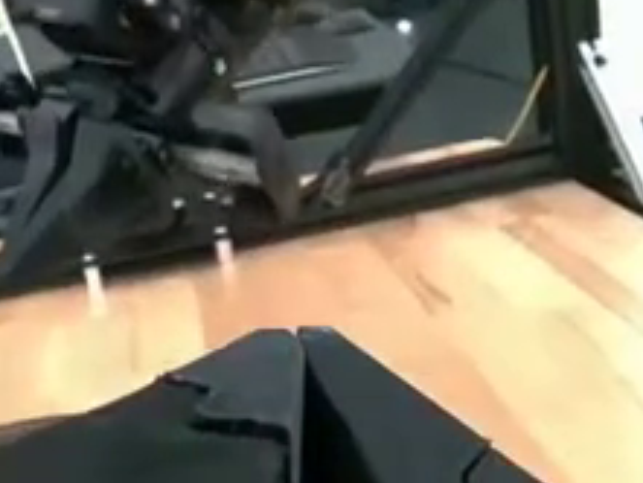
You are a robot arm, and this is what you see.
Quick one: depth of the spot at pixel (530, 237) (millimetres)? Approx. 708 millimetres
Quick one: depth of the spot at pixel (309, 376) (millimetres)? Approx. 90 millimetres
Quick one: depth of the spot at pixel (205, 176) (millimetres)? Approx. 415 millimetres
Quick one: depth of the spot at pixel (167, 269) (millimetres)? Approx. 759 millimetres
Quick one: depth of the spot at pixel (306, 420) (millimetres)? Approx. 87 millimetres
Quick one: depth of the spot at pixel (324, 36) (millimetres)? Approx. 1252 millimetres
